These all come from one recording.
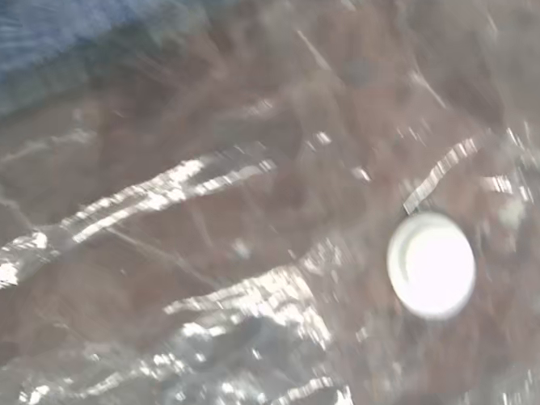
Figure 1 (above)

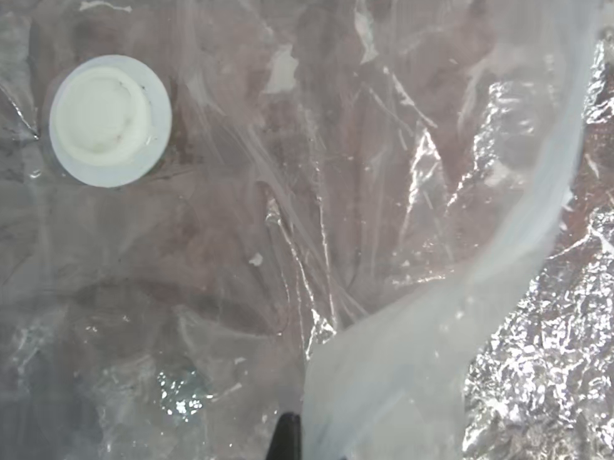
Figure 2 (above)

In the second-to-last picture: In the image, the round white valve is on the right.
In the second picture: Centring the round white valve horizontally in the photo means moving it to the right.
